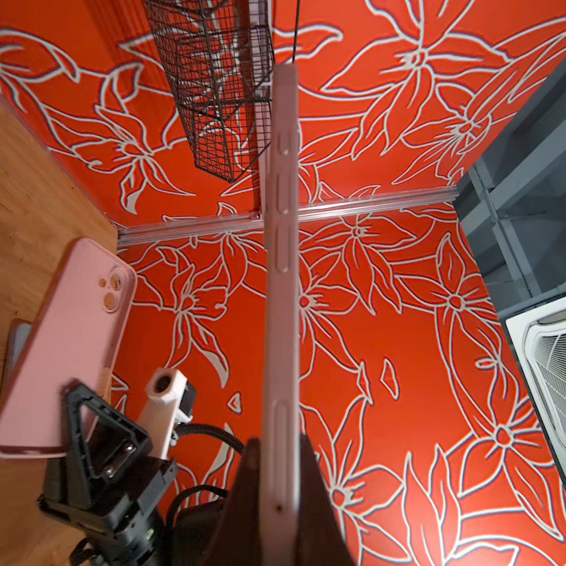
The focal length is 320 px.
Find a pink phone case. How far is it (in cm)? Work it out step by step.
Position in the image: (80, 325)
Edges: (27, 340), (108, 376)
Apparent span = sqrt((108 - 27)^2 + (376 - 340)^2) = 89 px
True span ≈ 7.1 cm
Distance from the camera = focal length * true span / apparent span = 320 * 7.1 / 89 = 25.5 cm
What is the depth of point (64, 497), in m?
0.243
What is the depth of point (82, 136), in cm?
58.1
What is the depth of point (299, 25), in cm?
46.0
